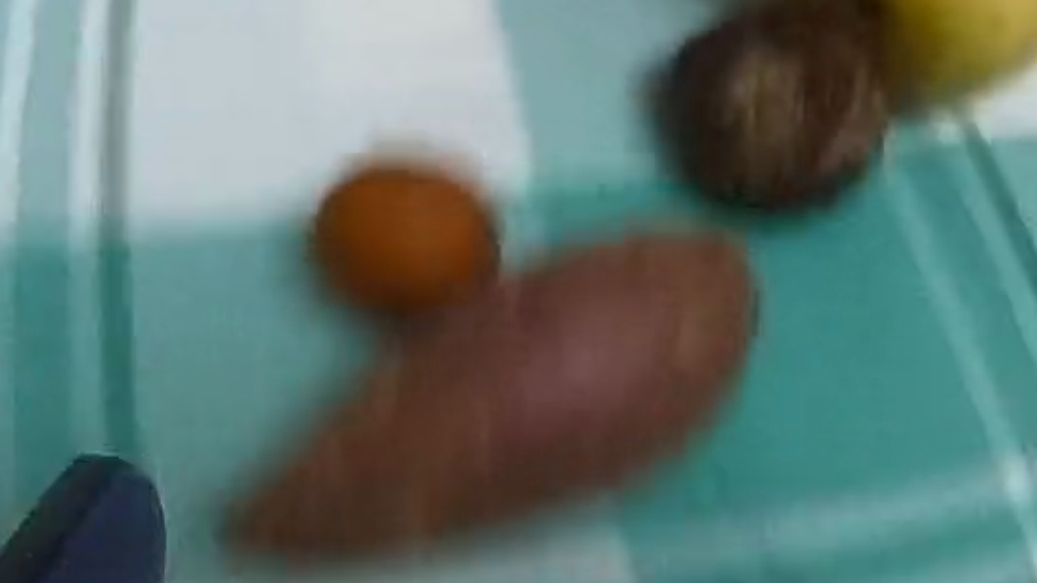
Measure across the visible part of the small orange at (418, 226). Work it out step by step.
Real size ~ 3.1 cm
Opposite edges: (316, 278), (484, 194)
Apparent size = sqrt((484 - 316)**2 + (278 - 194)**2) = 188 px
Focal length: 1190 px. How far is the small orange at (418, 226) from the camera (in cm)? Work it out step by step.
Distance = focal length * real size / apparent size = 1190 * 3.1 / 188 = 19.6 cm
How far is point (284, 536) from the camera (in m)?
0.160
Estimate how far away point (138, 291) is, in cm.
19.7
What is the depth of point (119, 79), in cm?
22.2
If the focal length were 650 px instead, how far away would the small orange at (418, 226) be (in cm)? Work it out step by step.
Distance = focal length * real size / apparent size = 650 * 3.1 / 188 = 10.7 cm
